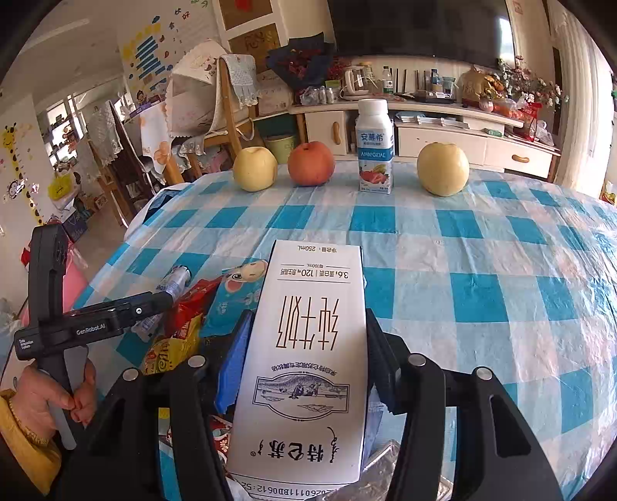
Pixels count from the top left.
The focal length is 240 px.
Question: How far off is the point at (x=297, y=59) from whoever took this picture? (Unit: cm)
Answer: 109

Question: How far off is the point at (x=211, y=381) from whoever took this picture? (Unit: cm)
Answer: 7

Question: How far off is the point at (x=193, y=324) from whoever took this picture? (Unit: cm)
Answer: 15

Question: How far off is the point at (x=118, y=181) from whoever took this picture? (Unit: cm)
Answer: 123

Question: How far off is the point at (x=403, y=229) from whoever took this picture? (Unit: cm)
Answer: 26

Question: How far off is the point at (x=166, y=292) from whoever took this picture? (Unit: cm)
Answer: 20

